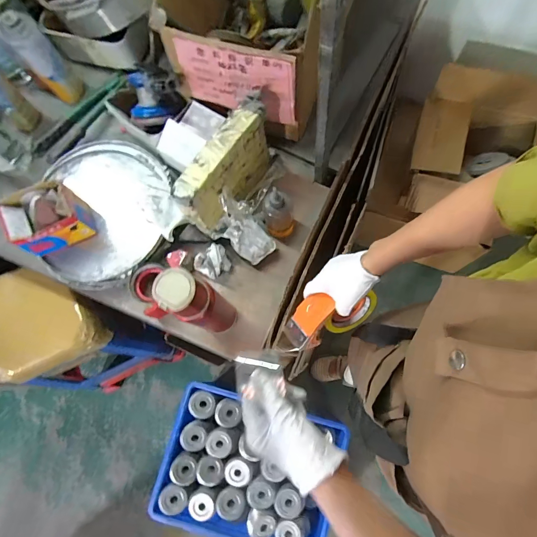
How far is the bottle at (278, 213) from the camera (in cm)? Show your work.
Opposite edges: (270, 189), (285, 239)
True span ≈ 10.5 cm
Span in the image = √((285 - 270)² + (239 - 189)²) = 52 px
Focal length ≈ 330 px
Distance = focal length × true span / span in the image = 330 × 10.5 / 52 = 66.6 cm
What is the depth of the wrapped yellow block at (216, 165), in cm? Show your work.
Opposite edges: (264, 114), (183, 209)
True span ≈ 24.6 cm
Span in the image = √((264 - 183)² + (209 - 114)²) = 125 px
Distance = focal length × true span / span in the image = 330 × 24.6 / 125 = 64.9 cm
